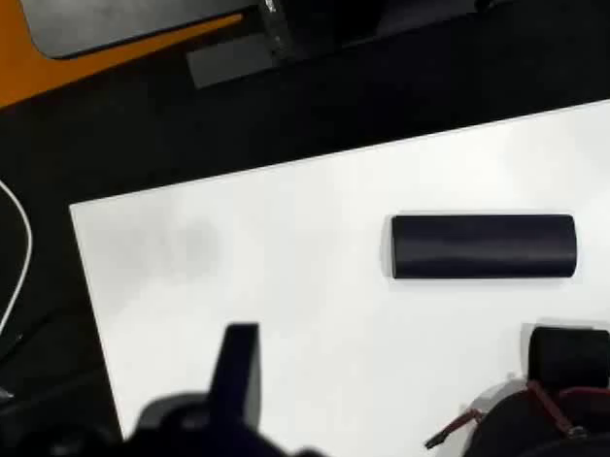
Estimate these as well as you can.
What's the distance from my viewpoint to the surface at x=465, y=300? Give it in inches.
26.8 in.
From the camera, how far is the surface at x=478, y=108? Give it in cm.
134.4 cm.
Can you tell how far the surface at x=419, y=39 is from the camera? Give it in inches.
52.6 in.
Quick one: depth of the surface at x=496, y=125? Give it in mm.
668 mm.
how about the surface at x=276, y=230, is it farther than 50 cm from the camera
Yep.
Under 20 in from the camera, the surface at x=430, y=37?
Nope.
